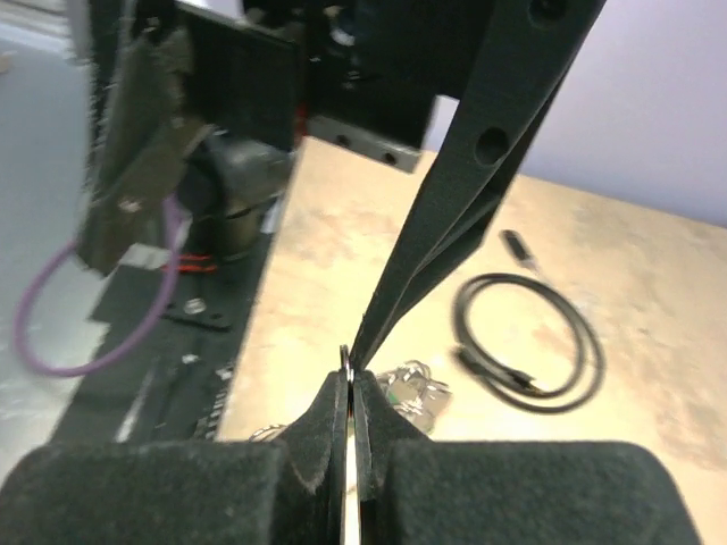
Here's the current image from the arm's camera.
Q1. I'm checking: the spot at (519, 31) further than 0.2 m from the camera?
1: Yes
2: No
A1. 2

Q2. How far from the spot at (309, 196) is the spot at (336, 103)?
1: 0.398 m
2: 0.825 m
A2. 1

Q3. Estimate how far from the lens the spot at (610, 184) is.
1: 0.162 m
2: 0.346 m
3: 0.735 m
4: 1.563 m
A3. 3

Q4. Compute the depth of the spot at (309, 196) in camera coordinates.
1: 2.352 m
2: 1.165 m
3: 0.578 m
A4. 3

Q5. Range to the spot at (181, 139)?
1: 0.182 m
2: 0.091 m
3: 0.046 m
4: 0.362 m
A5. 1

